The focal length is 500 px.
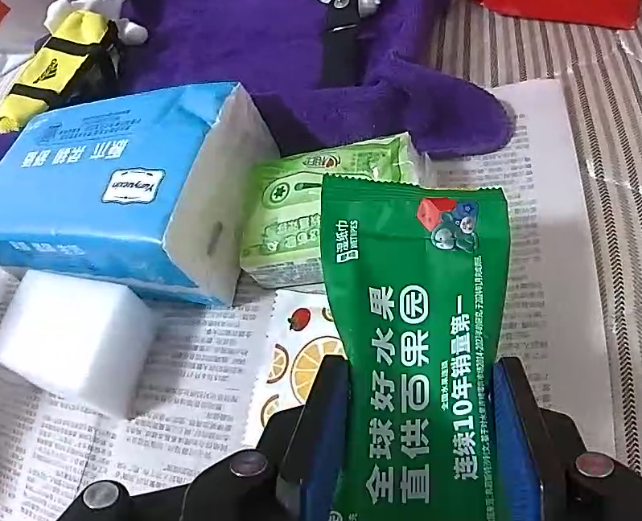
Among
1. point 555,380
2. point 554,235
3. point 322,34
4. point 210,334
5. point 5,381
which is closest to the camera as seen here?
point 555,380

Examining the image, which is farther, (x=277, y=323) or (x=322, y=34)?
(x=322, y=34)

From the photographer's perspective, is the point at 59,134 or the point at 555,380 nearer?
the point at 555,380

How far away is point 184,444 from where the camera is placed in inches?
7.17

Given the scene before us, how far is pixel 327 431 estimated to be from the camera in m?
0.09

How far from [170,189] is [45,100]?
0.20 m

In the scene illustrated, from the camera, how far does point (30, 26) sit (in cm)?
43.6

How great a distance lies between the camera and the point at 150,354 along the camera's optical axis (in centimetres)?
21.0

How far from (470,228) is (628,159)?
120mm

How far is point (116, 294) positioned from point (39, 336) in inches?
1.84

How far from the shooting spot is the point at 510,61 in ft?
0.81

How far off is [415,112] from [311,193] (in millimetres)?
61

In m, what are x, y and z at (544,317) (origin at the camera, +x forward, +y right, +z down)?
(0.166, 0.080, 0.022)

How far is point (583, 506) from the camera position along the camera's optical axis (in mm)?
65

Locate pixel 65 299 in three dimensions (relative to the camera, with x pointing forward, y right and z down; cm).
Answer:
(20.1, -11.6, 1.8)

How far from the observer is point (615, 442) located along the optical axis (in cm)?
13.5

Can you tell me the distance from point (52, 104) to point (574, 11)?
347 millimetres

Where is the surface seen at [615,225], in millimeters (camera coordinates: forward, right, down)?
(178, 120, -14)

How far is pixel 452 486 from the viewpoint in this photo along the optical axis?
4.07 inches

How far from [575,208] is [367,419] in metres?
0.13

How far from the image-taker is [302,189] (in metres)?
0.20

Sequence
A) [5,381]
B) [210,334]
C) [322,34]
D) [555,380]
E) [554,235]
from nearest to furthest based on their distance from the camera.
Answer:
1. [555,380]
2. [554,235]
3. [210,334]
4. [5,381]
5. [322,34]
